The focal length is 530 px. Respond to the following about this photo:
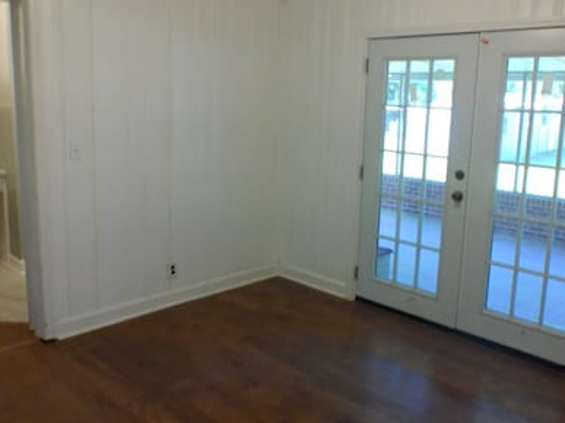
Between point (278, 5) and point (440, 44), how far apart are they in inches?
61.1

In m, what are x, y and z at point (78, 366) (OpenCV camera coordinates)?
(-1.16, 0.89, 3.20)

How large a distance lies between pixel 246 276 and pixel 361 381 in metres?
1.81

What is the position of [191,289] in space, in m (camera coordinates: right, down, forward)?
(-0.69, 0.60, 4.23)

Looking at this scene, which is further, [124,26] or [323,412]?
[124,26]

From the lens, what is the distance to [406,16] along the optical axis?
11.8 ft

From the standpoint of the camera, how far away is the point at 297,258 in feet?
15.3

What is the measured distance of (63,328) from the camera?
140 inches

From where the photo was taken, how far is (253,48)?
4277mm

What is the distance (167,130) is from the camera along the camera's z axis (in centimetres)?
387

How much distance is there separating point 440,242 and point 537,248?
674 millimetres

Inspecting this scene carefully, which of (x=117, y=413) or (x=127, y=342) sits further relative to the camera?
(x=127, y=342)

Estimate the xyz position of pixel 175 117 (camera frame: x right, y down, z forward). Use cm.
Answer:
(-76, -68, 390)

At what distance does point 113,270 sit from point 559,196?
293 cm

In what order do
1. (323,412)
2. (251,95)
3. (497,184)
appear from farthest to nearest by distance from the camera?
(251,95) → (497,184) → (323,412)

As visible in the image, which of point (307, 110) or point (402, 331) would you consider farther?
point (307, 110)

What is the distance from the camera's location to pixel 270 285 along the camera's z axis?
4.60 meters

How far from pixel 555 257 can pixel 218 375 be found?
2122 mm

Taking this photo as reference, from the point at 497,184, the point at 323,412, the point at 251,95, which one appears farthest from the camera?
the point at 251,95

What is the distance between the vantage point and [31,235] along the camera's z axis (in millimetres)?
3466

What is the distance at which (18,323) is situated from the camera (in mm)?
3814

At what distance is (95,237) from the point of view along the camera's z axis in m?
3.63

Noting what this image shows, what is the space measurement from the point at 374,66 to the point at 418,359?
208 cm
